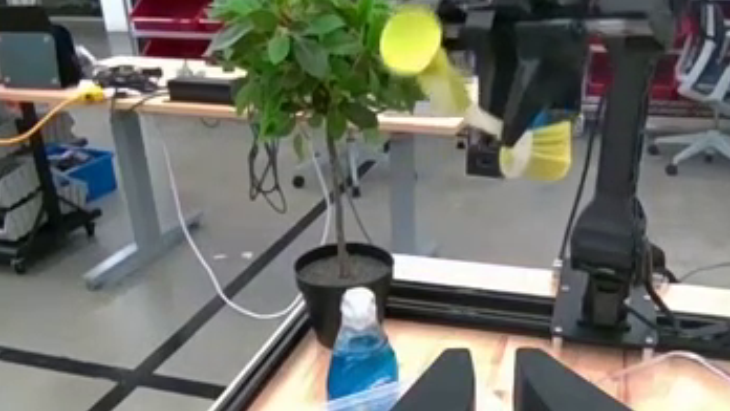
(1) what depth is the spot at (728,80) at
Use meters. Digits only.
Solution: 3.598
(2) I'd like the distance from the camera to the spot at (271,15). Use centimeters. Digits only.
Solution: 65.5
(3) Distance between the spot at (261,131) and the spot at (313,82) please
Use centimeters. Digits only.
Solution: 9.6
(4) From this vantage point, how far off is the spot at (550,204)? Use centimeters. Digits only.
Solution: 347.3
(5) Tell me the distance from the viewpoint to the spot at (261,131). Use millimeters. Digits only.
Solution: 753
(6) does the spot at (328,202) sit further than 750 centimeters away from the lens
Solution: No.
